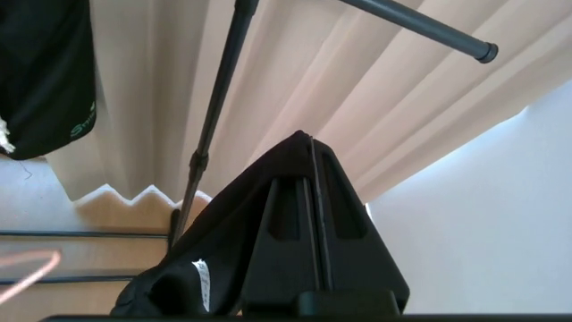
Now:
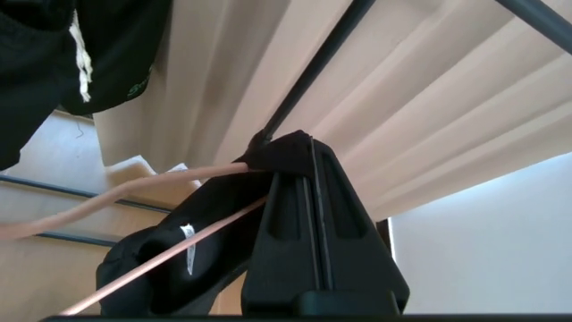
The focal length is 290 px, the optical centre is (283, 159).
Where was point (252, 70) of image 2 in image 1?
[190, 88]
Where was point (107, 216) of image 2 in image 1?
[82, 251]
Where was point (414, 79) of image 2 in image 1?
[349, 72]
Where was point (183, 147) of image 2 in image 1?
[149, 169]
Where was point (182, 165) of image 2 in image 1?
[152, 186]
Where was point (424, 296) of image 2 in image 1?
[408, 273]
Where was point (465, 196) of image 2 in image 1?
[430, 172]
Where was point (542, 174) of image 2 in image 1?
[493, 141]
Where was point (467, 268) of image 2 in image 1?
[442, 241]
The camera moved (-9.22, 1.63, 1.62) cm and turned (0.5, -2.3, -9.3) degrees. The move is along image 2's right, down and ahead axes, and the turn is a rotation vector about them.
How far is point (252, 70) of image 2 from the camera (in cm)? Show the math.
In image 1: (190, 88)
Lens distortion: small
Corrected for the turn = (190, 88) rotated by (-0.5, 2.3, 9.3) degrees = (215, 78)
Disparity in x = 215 - 252 = -37 px
Pixels from centre = 215 - 283 = -68 px
Depth = (focal length * move right - pixels from centre * move ahead) / disparity = (290 * (-9.22) - (-68) * 1.62) / (-37) = (-2673.8 - (-110.16)) / (-37) = -2563.64 / (-37) = 69.3 cm
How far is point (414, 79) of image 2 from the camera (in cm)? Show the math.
In image 1: (349, 72)
Lens distortion: small
Corrected for the turn = (349, 72) rotated by (-0.5, 2.3, 9.3) degrees = (374, 87)
Disparity in x = 374 - 414 = -40 px
Pixels from centre = 374 - 283 = 91 px
Depth = (focal length * move right - pixels from centre * move ahead) / disparity = (290 * (-9.22) - 91 * 1.62) / (-40) = (-2673.8 - 147.42) / (-40) = -2821.22 / (-40) = 70.5 cm
